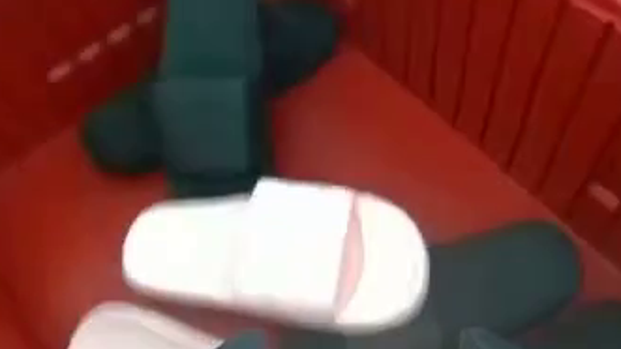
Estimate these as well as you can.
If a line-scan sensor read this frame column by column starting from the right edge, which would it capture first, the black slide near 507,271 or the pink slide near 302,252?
the black slide
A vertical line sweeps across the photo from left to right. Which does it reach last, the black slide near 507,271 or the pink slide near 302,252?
the black slide
